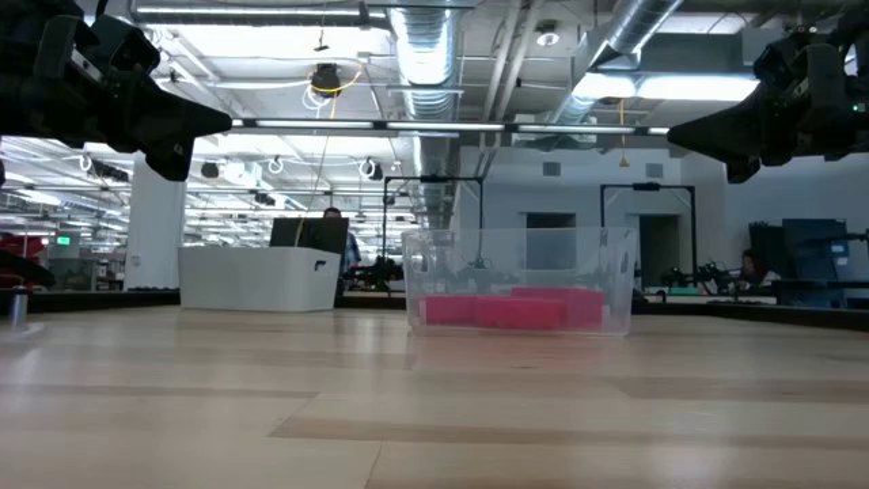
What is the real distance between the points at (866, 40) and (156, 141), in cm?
63.3
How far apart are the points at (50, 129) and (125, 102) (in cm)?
7.6
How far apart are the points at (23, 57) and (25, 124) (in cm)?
6.2
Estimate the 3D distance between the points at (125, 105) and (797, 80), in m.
0.56
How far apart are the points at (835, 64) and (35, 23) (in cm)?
63.8
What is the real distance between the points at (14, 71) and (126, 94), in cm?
10.8
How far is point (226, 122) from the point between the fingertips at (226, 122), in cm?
0.2
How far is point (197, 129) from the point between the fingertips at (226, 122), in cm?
2.4
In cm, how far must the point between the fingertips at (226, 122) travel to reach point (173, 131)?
4.3
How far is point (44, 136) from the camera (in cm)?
38.5
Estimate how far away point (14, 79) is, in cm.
36.6
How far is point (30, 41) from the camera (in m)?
0.38
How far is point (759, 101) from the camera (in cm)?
38.2
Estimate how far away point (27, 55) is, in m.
0.38
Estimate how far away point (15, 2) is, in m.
0.37
